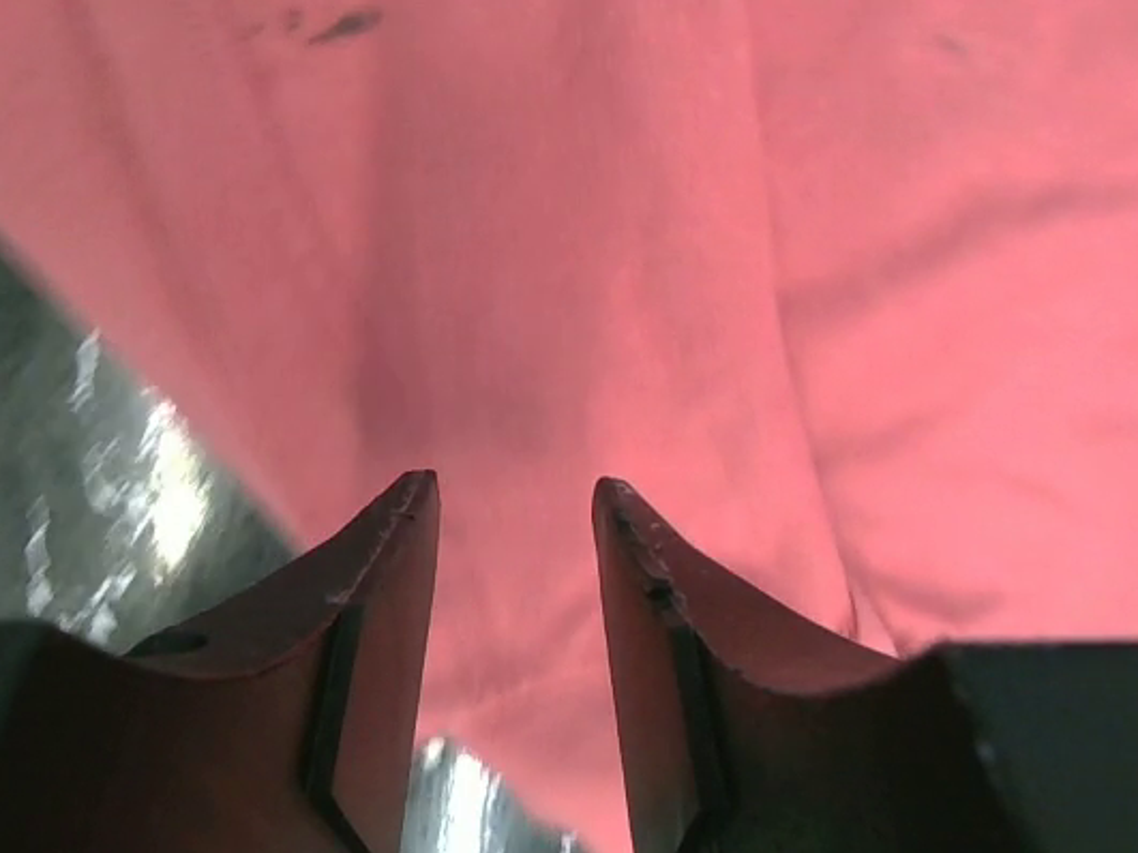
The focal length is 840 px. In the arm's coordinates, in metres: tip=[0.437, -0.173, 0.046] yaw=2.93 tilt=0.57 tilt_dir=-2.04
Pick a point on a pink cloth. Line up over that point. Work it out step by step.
Pink cloth: at (772, 198)
Where the gripper would land: (491, 435)
Gap right in the image ~ 0.058 m
Gap up in the image ~ 0.050 m
Image right, in the arm's axes = (cos(yaw), sin(yaw)) = (cos(2.93), sin(2.93)) = (-0.978, 0.210)
Image up, in the arm's axes = (-sin(yaw), cos(yaw)) = (-0.210, -0.978)
Move = gap right * image right + gap up * image up = 0.058 * (-0.978, 0.210) + 0.050 * (-0.210, -0.978) = (-0.067, -0.037) m
New position = tip + move = (0.437, -0.173) + (-0.067, -0.037) = (0.370, -0.210) m
Distance to move = sqrt((-0.067)**2 + (-0.037)**2) = 0.077 m
Lined up before moving (within 0.02 m)? 0.077 >= 0.02, so no
